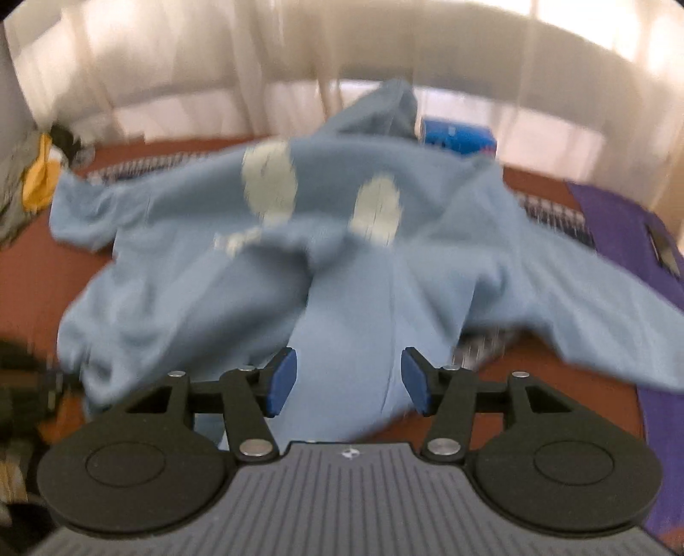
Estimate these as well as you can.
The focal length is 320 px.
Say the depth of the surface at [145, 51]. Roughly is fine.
47 centimeters.

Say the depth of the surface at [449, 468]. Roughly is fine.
5 centimeters.

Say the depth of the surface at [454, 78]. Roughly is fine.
45 centimeters.

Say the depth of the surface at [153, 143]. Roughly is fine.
64 centimeters.

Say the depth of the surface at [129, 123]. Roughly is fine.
63 centimeters.

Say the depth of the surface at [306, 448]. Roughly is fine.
6 centimeters.

